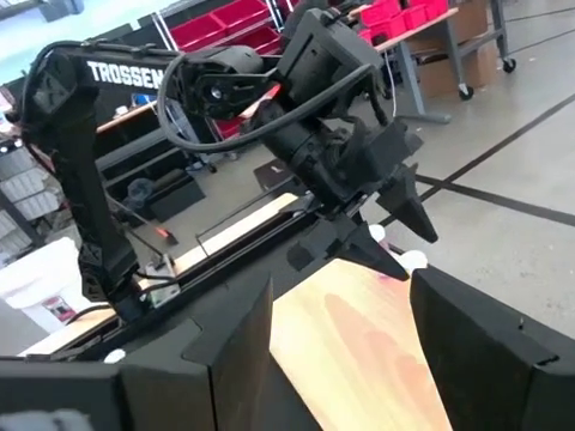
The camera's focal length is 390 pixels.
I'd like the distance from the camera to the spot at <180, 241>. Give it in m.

I'd say 3.192 metres.

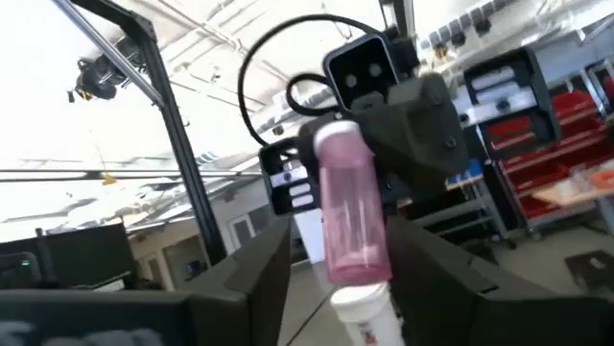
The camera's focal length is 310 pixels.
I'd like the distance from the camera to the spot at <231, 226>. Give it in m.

I'd say 5.485 metres.

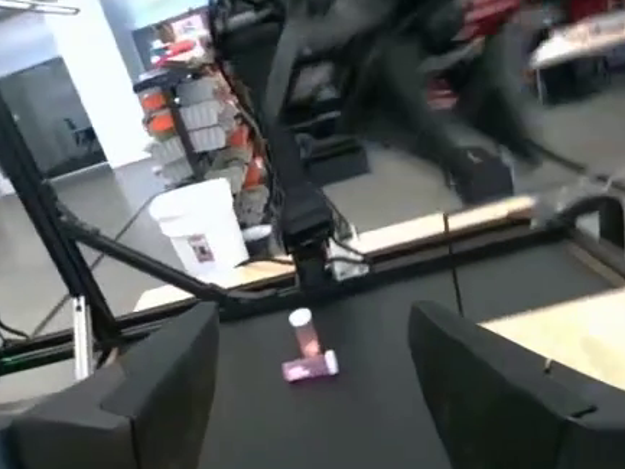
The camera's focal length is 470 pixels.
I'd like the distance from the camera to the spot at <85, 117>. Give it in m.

I'd say 5.166 metres.

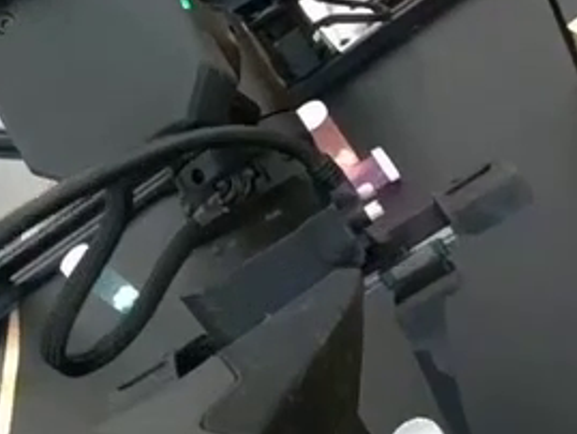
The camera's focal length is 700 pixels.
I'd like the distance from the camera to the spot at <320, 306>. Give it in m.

I'd say 0.091 metres.

